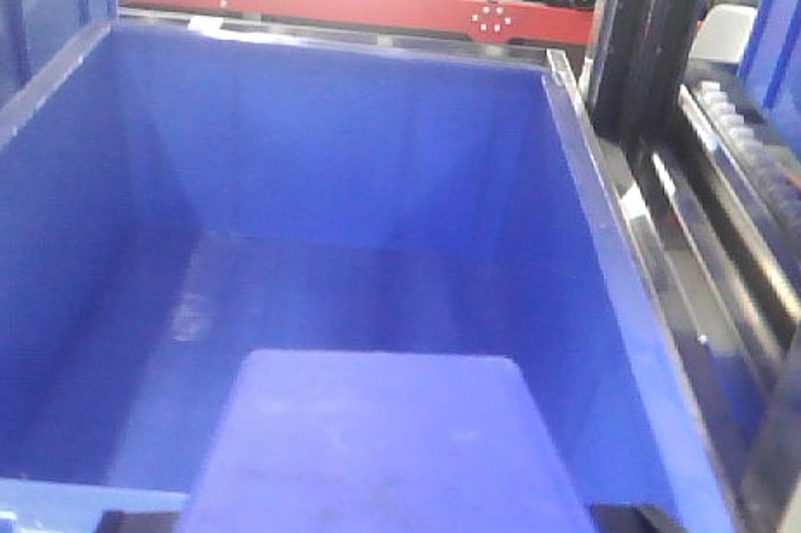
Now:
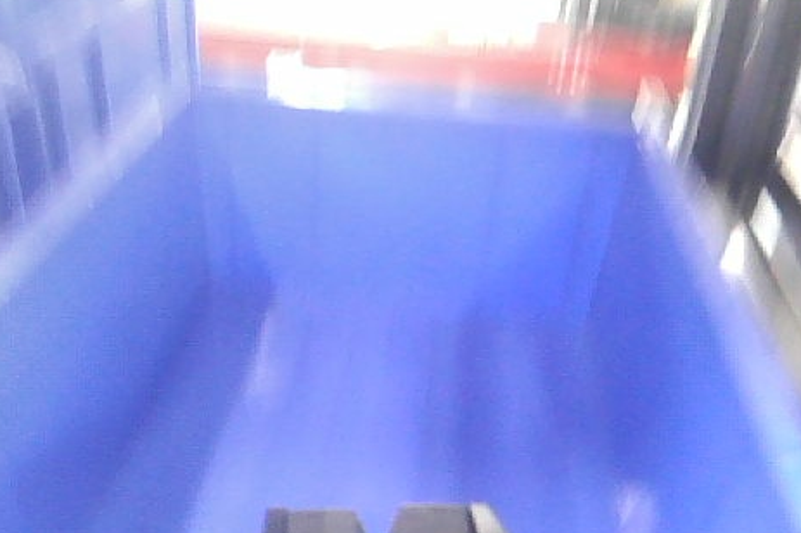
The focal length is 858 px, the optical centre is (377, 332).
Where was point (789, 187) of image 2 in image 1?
[686, 136]
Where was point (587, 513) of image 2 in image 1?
hidden
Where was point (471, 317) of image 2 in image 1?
[387, 253]
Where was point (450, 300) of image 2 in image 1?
[367, 236]
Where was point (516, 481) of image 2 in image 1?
hidden
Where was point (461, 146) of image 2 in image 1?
[376, 88]
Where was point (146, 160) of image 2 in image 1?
[69, 93]
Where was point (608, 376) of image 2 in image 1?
[510, 306]
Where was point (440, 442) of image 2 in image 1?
hidden
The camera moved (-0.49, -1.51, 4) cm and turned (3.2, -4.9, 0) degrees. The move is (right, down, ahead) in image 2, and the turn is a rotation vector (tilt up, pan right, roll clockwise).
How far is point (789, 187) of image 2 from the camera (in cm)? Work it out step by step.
In image 1: (686, 136)
Lens distortion: small
Without the rotation = (686, 136) rotated by (-3.2, 4.9, 0) degrees = (768, 180)
Disparity in x = 768 - 789 = -21 px
Pixels from centre = 768 - 377 = 391 px
Depth = (focal length * move right - pixels from centre * move ahead) / disparity = (858 * (-0.49) - 391 * 4) / (-21) = (-420.42 - 1564) / (-21) = -1984.42 / (-21) = 94.5 cm
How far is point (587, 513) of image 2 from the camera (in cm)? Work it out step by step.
In image 1: hidden, so can't triangulate
Depth by eye ~ 51.8 cm
